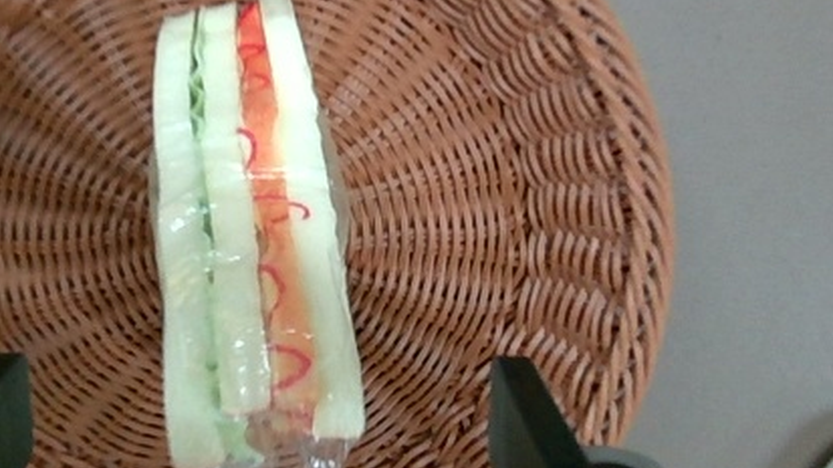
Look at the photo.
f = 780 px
[request] Gripper needs to face the sandwich at (x=249, y=259). What's the shift across and up/down?
[reply] Left: 0.7 centimeters, then up: 0.8 centimeters
[request] how far till the fingertips are even with the basket at (x=521, y=87)
A: 13.0 centimeters
B: 6.5 centimeters
[reply] A
[request] how much sideways and how much vertical for the gripper to target the basket at (x=521, y=87)
A: left: 8.5 centimeters, then up: 4.2 centimeters
B: right: 8.5 centimeters, then up: 4.2 centimeters
C: right: 8.5 centimeters, then down: 4.2 centimeters
D: left: 8.5 centimeters, then down: 4.2 centimeters
[reply] B
[request] Going 3 centimeters along the direction the fingers point: short of the sandwich at (x=249, y=259) still?
A: Yes
B: No
[reply] A
